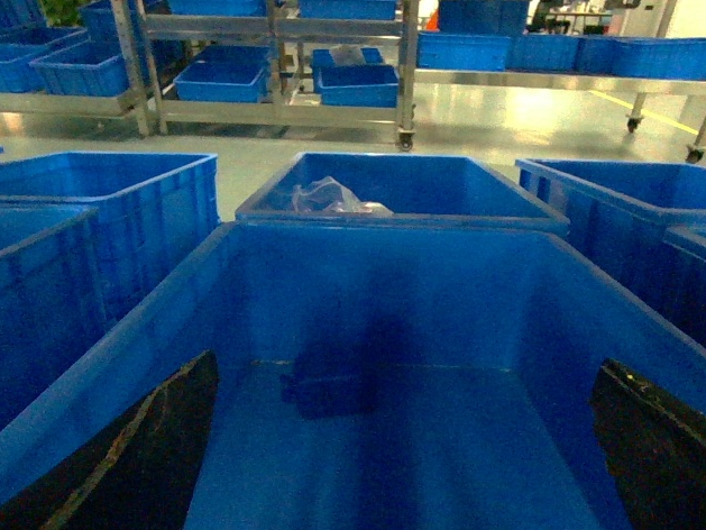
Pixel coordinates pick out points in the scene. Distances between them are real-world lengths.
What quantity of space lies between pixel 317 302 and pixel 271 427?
0.14m

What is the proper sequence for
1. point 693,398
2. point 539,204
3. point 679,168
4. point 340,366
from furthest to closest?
1. point 679,168
2. point 539,204
3. point 340,366
4. point 693,398

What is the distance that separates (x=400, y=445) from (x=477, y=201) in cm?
50.7

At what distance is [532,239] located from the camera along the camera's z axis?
1.447 feet

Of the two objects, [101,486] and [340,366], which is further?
[340,366]

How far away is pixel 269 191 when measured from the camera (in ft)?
1.94

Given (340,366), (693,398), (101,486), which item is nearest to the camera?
(101,486)

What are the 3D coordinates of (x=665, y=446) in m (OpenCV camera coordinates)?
(0.054, 0.031, 0.076)

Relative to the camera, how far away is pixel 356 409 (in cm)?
42.3

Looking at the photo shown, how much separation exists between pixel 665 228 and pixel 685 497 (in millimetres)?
478

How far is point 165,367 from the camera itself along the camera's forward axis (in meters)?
0.29

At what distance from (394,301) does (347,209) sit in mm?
236

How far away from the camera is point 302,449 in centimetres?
38.4

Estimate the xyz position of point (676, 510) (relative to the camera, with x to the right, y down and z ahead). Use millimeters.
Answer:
(54, 41, 72)

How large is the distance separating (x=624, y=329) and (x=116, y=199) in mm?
539

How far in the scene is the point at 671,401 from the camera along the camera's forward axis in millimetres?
81

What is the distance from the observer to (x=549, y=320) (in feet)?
1.33

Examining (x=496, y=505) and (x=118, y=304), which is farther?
(x=118, y=304)

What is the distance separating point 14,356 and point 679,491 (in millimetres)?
450

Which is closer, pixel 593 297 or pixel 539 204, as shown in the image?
pixel 593 297

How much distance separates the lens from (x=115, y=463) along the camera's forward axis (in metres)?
0.07

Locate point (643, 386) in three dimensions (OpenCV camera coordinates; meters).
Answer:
(0.056, 0.024, 0.085)

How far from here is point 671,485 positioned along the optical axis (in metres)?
0.07
